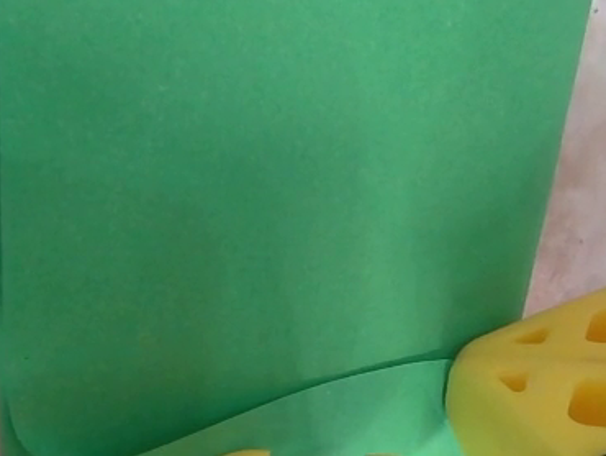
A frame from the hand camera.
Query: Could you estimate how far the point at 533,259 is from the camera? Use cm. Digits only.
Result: 12.9
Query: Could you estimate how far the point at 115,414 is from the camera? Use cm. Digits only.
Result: 8.0
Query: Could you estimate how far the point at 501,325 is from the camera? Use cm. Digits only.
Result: 12.5
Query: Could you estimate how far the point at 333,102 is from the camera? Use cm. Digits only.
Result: 9.1
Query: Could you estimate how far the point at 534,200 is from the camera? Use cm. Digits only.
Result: 12.5
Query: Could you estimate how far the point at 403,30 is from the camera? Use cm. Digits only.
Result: 9.6
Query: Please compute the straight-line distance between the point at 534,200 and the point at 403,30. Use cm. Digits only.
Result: 4.8
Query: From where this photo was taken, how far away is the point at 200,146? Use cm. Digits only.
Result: 8.0
